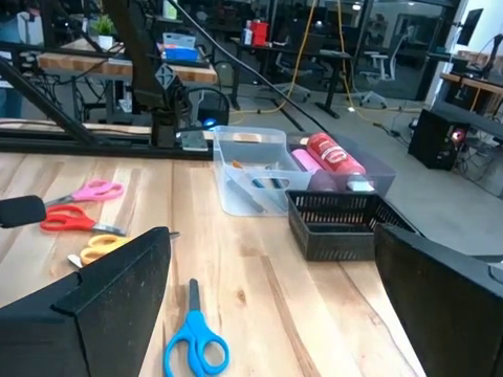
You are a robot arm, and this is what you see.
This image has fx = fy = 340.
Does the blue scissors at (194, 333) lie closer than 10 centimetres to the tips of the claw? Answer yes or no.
no
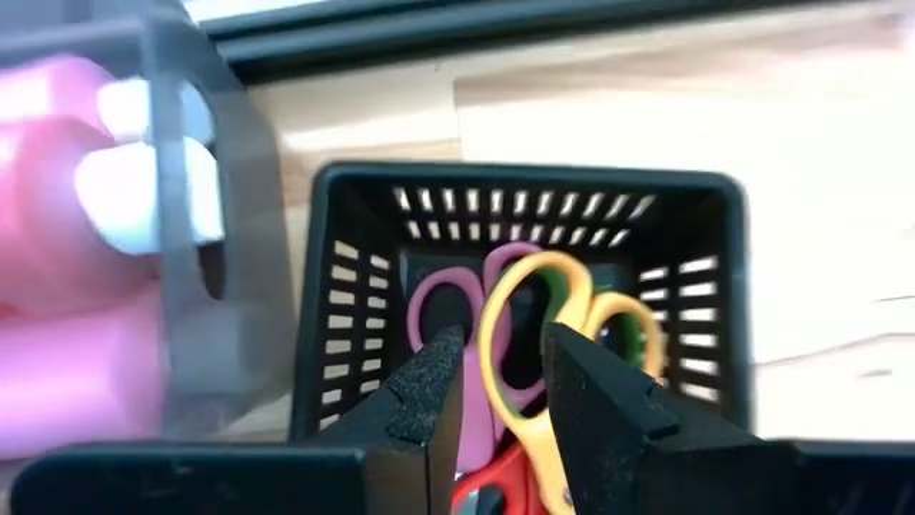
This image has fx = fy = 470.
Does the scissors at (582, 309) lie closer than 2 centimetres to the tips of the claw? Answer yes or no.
no
